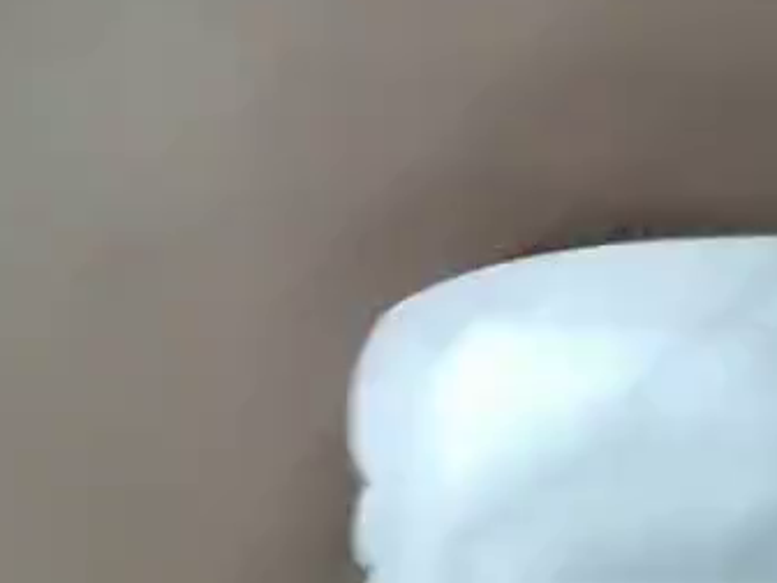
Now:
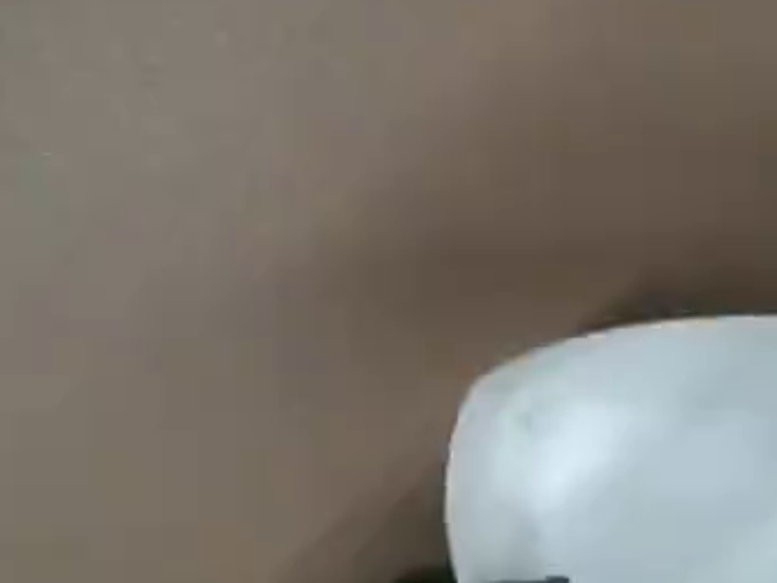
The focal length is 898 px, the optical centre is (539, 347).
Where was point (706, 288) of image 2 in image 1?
[691, 211]
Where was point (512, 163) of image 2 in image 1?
[526, 103]
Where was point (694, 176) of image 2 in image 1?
[681, 116]
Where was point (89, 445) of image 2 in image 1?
[166, 345]
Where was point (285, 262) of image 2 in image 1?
[334, 188]
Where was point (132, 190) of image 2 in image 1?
[204, 126]
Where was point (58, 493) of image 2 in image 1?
[140, 387]
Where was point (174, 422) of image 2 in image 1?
[238, 326]
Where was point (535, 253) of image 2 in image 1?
[546, 181]
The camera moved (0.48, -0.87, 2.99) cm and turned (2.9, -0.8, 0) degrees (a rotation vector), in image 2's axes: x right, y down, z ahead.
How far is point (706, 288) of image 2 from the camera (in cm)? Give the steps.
Match in image 1: (691, 211)
Lens distortion: small
Without the rotation = (691, 211) rotated by (-2.9, 0.8, 0) degrees = (703, 257)
Parallax in y = 257 − 288 = -31 px
Pixels from centre = 257 − 347 = -90 px
Depth = (focal length × move down − pixels from centre × move ahead) ÷ parallax = (898 × (-0.87) − (-90) × 2.99) ÷ (-31) = (-781.26 − (-269.1)) ÷ (-31) = -512.16 ÷ (-31) = 16.5 cm
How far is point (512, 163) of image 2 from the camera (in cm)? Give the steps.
Match in image 1: (526, 103)
Lens distortion: small
Without the rotation = (526, 103) rotated by (-2.9, 0.8, 0) degrees = (539, 151)
Parallax in x = 539 − 512 = 27 px
Pixels from centre = 539 − 539 = 0 px
Depth = (focal length × move right − pixels from centre × move ahead) ÷ parallax = (898 × 0.48 − 0 × 2.99) ÷ 27 = (431.04 − 0) ÷ 27 = 431.04 ÷ 27 = 16.0 cm
